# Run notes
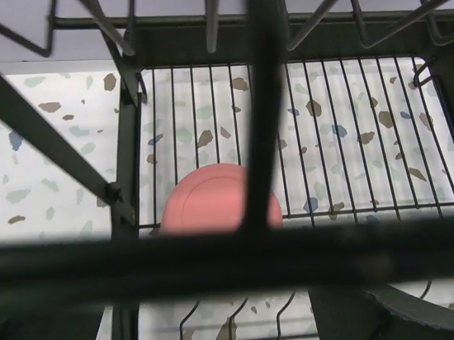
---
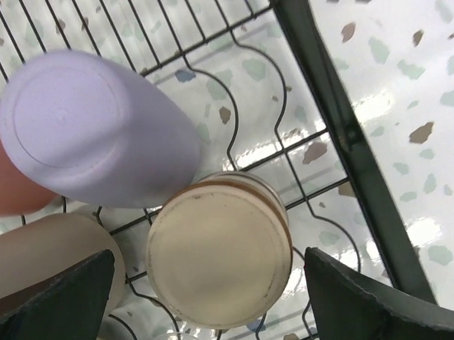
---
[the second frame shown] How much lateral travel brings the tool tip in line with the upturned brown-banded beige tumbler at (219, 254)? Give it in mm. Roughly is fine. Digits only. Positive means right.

5

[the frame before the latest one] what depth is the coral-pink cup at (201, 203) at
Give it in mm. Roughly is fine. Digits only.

144

